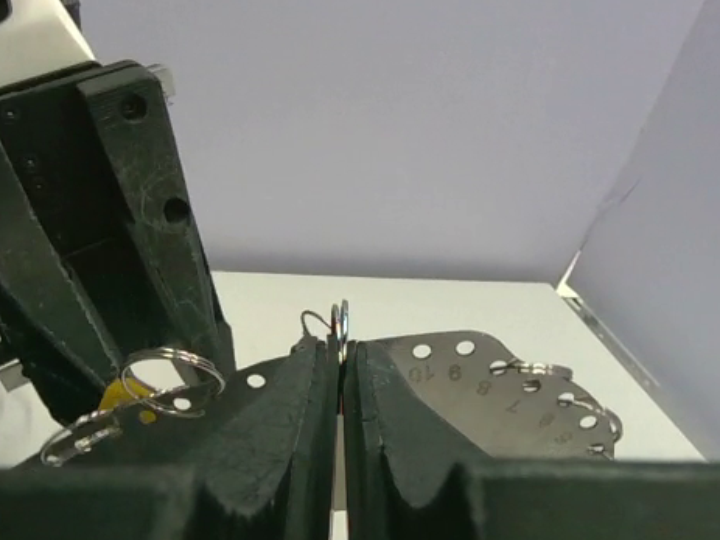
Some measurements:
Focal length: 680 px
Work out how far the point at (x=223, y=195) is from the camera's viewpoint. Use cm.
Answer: around 73.1 centimeters
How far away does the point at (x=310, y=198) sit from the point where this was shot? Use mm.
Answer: around 772 millimeters
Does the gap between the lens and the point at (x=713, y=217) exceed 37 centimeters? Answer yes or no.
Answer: yes
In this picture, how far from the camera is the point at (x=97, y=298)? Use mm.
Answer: around 209 millimeters
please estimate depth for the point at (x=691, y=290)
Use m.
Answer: around 0.808 meters
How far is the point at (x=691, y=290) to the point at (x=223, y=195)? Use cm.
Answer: around 56.0 centimeters
